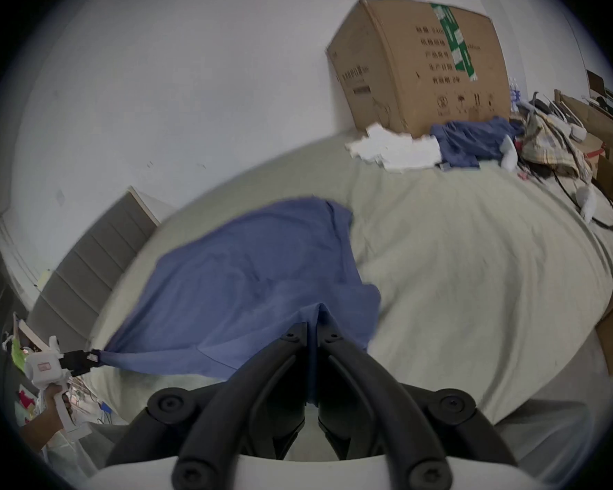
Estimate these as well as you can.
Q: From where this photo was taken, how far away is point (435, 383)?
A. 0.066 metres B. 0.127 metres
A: B
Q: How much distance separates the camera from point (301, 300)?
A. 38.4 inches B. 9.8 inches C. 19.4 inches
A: B
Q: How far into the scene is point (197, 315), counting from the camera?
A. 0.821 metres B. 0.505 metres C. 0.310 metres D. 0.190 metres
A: C
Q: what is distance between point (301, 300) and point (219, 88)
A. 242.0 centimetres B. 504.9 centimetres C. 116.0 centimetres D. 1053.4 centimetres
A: C
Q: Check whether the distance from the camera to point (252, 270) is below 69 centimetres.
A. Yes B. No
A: A
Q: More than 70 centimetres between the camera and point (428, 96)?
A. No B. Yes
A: A
